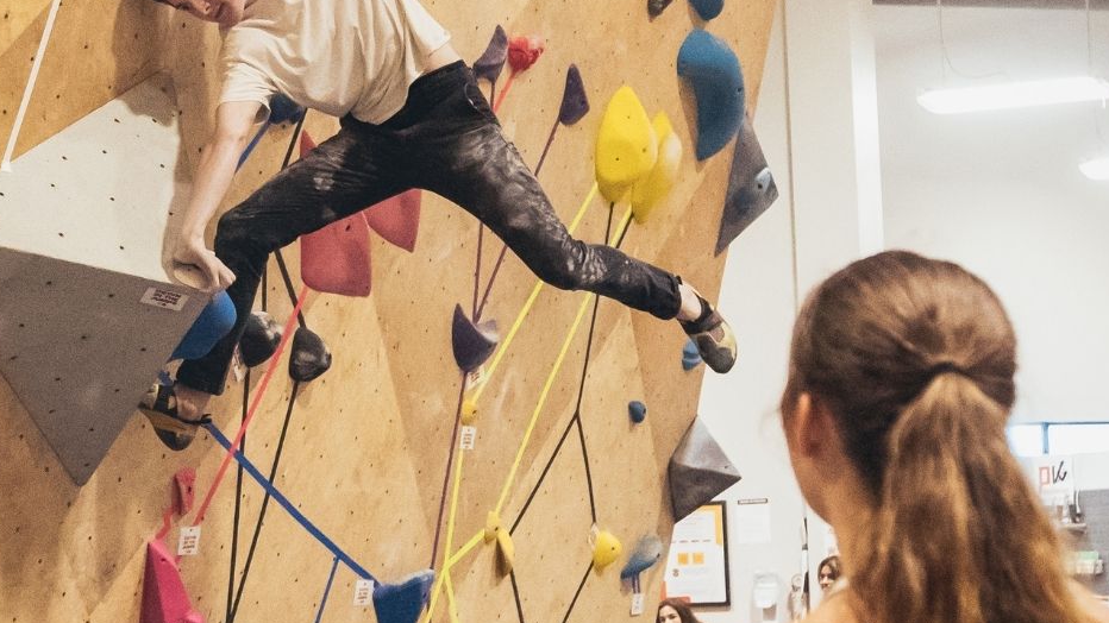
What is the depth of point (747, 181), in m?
5.426
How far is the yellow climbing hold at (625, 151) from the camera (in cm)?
473.4
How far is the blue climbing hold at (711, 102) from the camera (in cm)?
517.2
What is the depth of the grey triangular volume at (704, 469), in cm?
546.5
